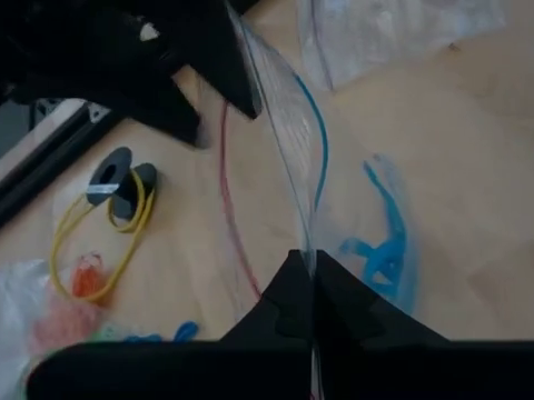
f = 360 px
**Suppose the fingertips of the gripper sit at the origin. Along the camera axes, x right, y down, z forward, where is the black spool, in inches?**
(-6.9, -1.5, 9.5)

